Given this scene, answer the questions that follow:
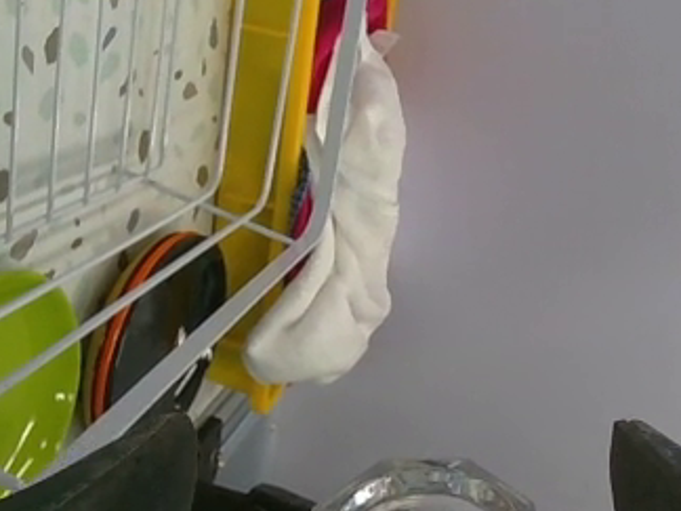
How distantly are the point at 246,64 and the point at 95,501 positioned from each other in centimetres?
50.8

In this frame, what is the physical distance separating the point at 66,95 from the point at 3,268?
8.8 cm

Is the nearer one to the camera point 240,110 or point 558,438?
point 240,110

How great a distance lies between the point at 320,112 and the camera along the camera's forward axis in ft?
2.006

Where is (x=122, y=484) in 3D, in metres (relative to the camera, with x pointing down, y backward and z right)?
(0.030, -0.112, -0.029)

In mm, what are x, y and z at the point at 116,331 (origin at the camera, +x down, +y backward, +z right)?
(43, -474, -123)

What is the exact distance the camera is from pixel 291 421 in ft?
3.171

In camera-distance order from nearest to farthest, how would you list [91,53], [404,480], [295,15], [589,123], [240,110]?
[404,480], [91,53], [295,15], [240,110], [589,123]

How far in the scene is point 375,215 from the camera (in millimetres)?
639

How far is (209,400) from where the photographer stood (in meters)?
0.740

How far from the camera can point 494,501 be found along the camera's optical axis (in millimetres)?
165

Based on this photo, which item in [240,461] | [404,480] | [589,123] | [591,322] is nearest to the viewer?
[404,480]

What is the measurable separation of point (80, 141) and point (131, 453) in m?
0.349

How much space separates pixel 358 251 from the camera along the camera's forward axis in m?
0.654

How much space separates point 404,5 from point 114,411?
1.924 ft

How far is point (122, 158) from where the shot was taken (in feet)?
1.573

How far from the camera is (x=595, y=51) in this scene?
74.1 centimetres

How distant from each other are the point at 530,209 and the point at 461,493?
0.664 metres

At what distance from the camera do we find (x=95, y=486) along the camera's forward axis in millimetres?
105

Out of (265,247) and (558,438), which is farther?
(558,438)

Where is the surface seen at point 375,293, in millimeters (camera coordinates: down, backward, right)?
(33, -723, 32)

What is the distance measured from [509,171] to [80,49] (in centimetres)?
47.9

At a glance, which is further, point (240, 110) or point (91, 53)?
point (240, 110)
